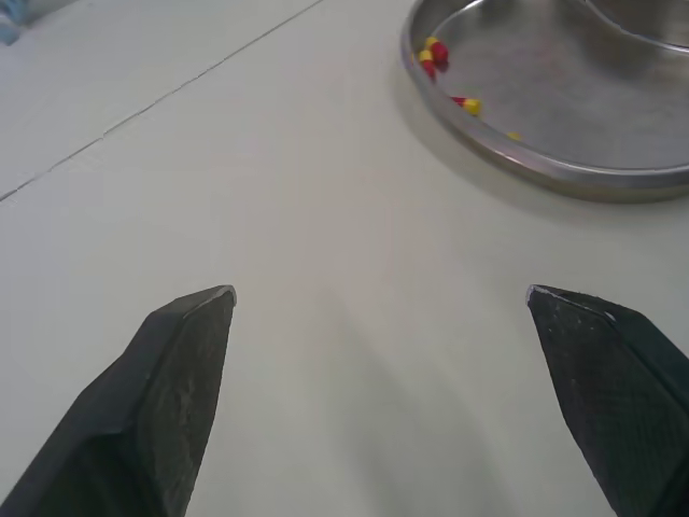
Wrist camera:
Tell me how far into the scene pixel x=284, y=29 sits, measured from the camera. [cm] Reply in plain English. Judging by eye, pixel x=284, y=29 is 31.1 centimetres from the camera.
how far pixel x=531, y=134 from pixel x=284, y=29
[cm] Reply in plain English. The actual distance between pixel x=531, y=134 and pixel x=284, y=29 is close to 20.5 centimetres.
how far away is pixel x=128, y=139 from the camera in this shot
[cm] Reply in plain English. Pixel x=128, y=139 appears at a camera distance of 29.3 centimetres.
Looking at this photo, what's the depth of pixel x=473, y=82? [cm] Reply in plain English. The camera sees pixel x=473, y=82 at a depth of 22.6 centimetres.
